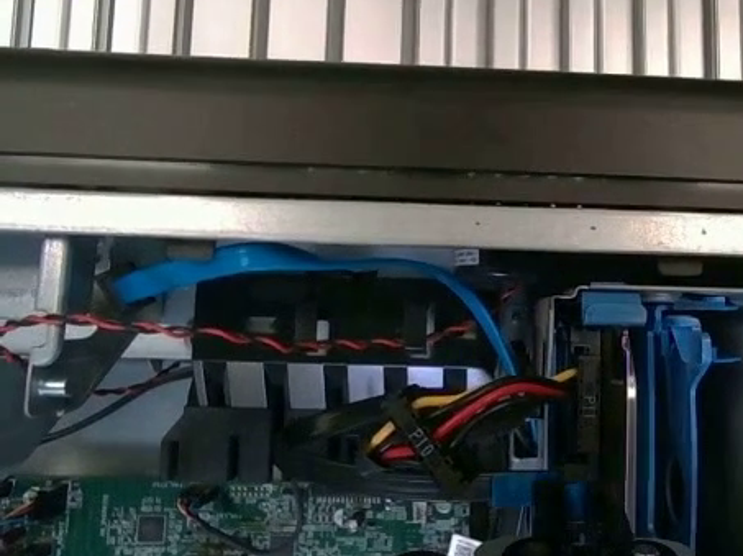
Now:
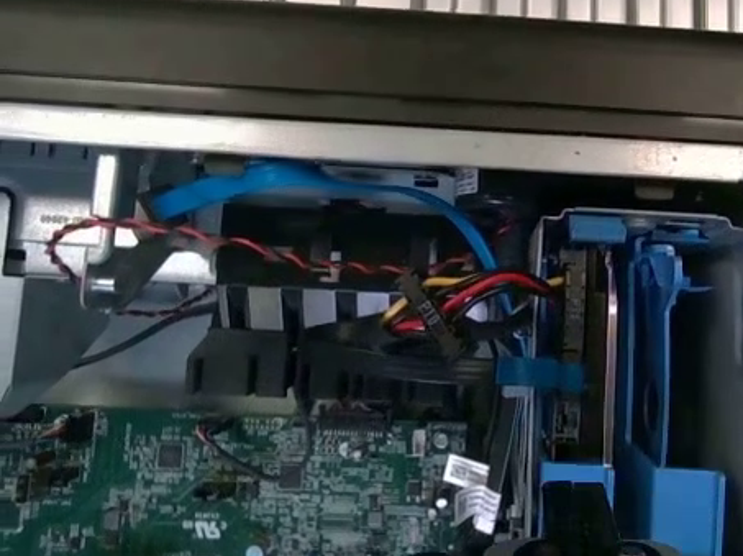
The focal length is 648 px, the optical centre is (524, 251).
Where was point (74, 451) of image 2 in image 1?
[46, 527]
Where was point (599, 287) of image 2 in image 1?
[616, 374]
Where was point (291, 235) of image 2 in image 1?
[271, 304]
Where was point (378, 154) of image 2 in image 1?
[364, 236]
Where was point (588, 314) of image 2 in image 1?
[603, 408]
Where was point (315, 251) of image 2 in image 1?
[299, 324]
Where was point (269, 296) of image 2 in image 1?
[251, 369]
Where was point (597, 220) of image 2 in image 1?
[614, 300]
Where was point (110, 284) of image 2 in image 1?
[61, 387]
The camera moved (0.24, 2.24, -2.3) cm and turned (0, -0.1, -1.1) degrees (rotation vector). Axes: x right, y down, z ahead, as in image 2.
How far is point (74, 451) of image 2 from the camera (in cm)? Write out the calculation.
Match in image 1: (46, 527)
Lens distortion: small
Corrected for the turn = (46, 527) rotated by (0, 0.1, 1.1) degrees = (43, 517)
Parallax in y = 517 − 451 = 66 px
Pixels from centre = 517 − 251 = 266 px
Depth = (focal length × move down − pixels from centre × move ahead) / parallax = (648 × 2.24 − 266 × (-2.3)) / 66 = (1451.52 − (-611.8)) / 66 = 2063.32 / 66 = 31.3 cm
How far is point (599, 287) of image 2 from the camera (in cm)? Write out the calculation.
Match in image 1: (616, 374)
Lens distortion: small
Corrected for the turn = (616, 374) rotated by (0, 0.1, 1.1) degrees = (615, 376)
Parallax in y = 376 − 287 = 89 px
Pixels from centre = 376 − 251 = 125 px
Depth = (focal length × move down − pixels from centre × move ahead) / parallax = (648 × 2.24 − 125 × (-2.3)) / 89 = (1451.52 − (-287.5)) / 89 = 1739.02 / 89 = 19.5 cm
